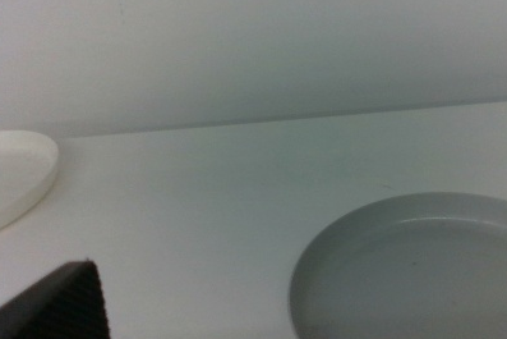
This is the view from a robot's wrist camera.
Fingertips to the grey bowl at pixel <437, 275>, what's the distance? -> About 10.6 inches.
